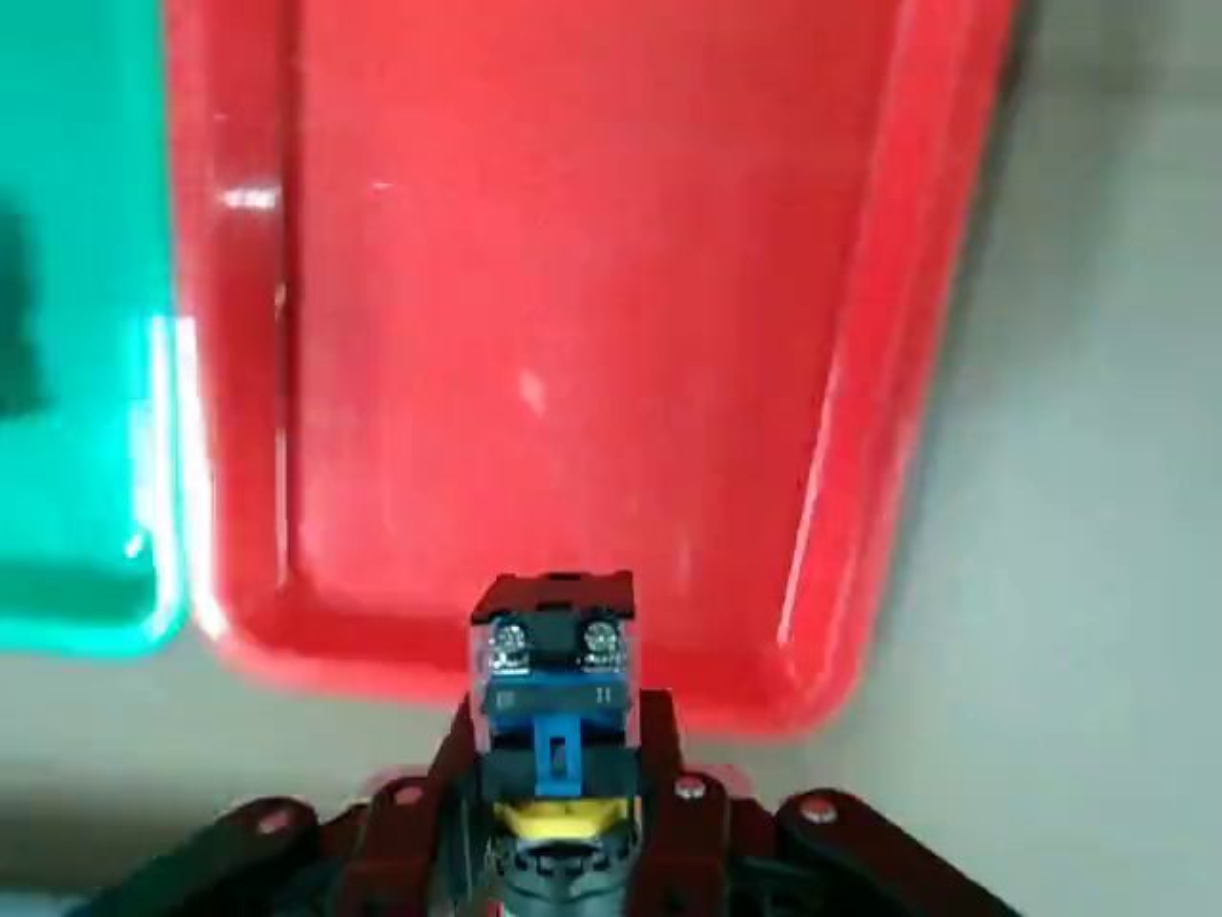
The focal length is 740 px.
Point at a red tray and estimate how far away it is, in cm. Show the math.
Pixel: (562, 281)
Endpoints: (182, 367), (928, 367)
Span in pixels = 928 - 182 = 746 px
True span ~ 26.3 cm
Depth = focal length * true span / span in pixels = 740 * 26.3 / 746 = 26.1 cm
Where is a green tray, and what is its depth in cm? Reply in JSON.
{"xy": [90, 545], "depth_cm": 31.0}
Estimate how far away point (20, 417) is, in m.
0.296
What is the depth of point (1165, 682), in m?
0.320
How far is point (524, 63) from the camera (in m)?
0.258
